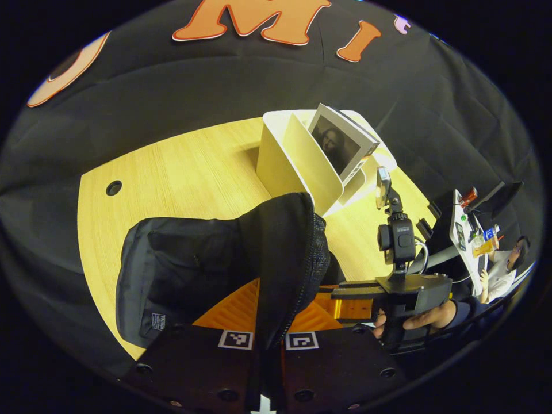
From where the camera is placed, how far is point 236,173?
0.483m

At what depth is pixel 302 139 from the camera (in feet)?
1.300

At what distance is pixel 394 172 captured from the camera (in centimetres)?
66.2

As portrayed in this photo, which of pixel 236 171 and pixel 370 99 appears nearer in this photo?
pixel 236 171

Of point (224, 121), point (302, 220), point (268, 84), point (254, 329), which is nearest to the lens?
point (254, 329)

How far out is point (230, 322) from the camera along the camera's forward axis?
0.077m

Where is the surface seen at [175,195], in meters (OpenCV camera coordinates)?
(-0.250, -0.035, 0.408)

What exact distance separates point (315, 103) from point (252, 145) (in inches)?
15.74

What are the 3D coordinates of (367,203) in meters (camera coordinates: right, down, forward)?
(0.293, -0.015, 0.540)

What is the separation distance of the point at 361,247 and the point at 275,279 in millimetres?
428

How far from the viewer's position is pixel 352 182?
42.6 cm

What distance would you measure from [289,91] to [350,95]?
1.123 feet

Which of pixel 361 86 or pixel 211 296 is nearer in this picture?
pixel 211 296

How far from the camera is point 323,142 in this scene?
0.391 metres

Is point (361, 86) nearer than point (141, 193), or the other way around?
point (141, 193)

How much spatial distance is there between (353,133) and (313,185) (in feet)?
0.571

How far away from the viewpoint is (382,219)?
521 millimetres

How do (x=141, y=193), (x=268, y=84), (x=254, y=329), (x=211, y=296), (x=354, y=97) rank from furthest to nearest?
(x=354, y=97)
(x=268, y=84)
(x=141, y=193)
(x=211, y=296)
(x=254, y=329)

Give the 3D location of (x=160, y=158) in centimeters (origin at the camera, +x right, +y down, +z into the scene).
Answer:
(-34.3, -16.8, 45.4)

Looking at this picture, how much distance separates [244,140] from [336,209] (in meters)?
0.379

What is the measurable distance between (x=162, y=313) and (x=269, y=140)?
41.8 cm

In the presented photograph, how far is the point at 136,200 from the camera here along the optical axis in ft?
1.223

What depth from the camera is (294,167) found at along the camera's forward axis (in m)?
0.330
